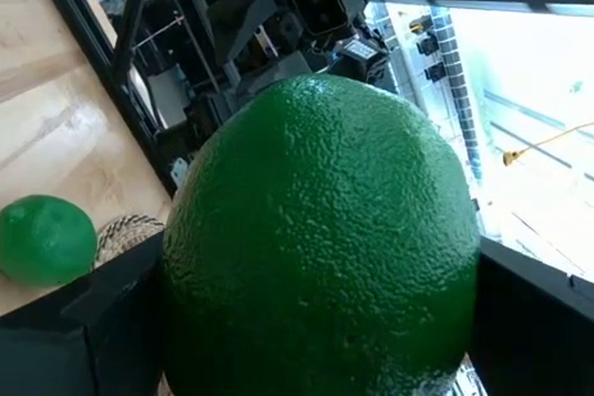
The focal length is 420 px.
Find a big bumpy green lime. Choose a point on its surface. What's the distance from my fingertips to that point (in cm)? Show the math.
Where the fingertips would meet: at (307, 238), depth: about 10.9 cm
Big bumpy green lime: at (320, 236), depth: about 6.9 cm
Forward = object depth - fingertip depth = 6.9 - 10.9 = -4.0 cm
Right of the fingertips: about -0.2 cm
Down from the fingertips: about -0.7 cm
Distance = sqrt(forward^2 + right^2 + down^2) = sqrt((-4.0)^2 + (-0.2)^2 + (-0.7)^2) = 4.1 cm
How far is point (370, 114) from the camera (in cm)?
7.9
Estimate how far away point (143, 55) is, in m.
3.383
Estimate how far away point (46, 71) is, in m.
0.479
